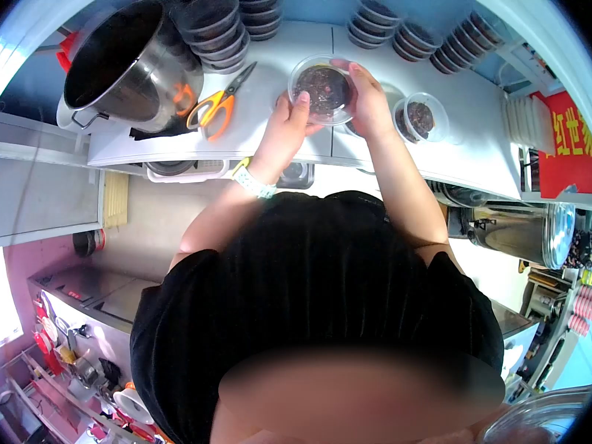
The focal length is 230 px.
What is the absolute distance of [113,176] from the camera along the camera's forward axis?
1.12 metres

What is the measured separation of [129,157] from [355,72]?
0.56 meters

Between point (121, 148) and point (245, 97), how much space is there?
0.36 m

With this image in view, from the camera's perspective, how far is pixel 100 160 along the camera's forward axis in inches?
18.10

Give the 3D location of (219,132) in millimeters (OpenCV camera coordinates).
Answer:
(-164, -195, 446)

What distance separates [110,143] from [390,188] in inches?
26.94

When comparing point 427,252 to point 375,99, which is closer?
point 375,99

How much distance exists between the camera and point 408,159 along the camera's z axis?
304 millimetres

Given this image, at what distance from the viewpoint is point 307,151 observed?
461 mm

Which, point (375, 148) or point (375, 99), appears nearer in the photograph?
point (375, 99)

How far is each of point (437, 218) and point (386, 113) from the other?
18.4cm

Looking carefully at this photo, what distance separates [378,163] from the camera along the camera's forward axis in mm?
334

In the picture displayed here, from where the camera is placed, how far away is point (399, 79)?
0.43 m

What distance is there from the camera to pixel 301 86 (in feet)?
1.01

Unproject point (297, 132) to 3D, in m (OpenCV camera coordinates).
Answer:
(0.003, -0.122, 0.296)

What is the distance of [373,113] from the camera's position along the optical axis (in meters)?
0.28

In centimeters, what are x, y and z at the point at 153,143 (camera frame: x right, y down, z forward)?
(-35.2, -19.7, 46.0)

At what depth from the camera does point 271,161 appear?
307 mm

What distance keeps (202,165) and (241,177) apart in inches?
25.60

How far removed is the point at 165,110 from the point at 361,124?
1.406ft
